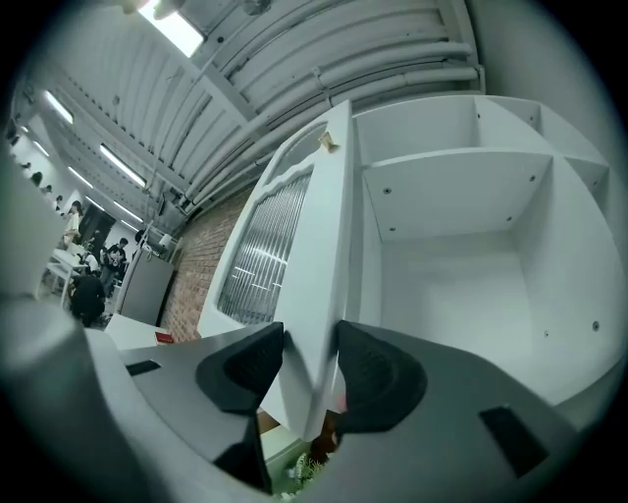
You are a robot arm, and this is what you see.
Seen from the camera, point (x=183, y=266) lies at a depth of 150.6 cm.
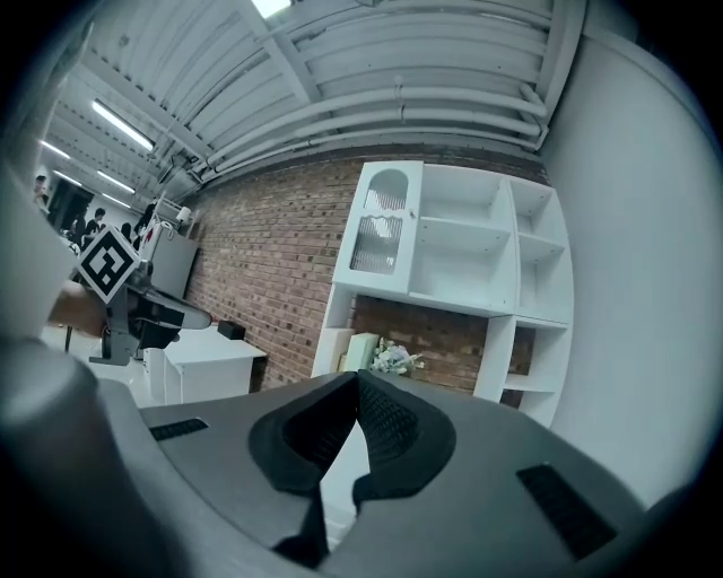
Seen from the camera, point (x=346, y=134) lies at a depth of 113.7 cm.
